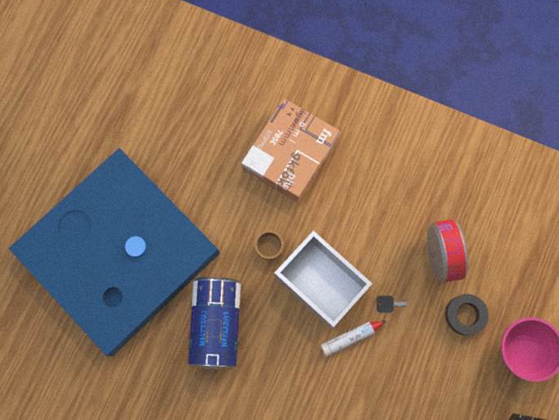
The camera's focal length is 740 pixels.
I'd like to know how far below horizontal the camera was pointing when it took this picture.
roughly 78 deg

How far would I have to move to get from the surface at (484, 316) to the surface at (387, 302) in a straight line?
roughly 13.4 cm

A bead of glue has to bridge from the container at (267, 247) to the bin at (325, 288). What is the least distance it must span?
roughly 1.5 cm

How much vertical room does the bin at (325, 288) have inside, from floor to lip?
roughly 5.4 cm

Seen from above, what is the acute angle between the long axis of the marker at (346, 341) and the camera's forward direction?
roughly 63 deg

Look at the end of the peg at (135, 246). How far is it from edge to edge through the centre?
roughly 2.8 cm

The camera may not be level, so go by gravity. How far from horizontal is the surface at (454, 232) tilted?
roughly 27 deg

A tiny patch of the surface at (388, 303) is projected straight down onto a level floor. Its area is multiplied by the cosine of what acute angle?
roughly 0 deg

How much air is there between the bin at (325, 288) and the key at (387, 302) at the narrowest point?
roughly 1.9 cm

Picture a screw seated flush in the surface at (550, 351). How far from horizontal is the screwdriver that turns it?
roughly 30 deg

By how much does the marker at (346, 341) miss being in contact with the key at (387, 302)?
roughly 1.3 cm

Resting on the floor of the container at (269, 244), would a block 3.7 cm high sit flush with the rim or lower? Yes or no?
no

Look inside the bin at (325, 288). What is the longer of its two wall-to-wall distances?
roughly 9.7 cm

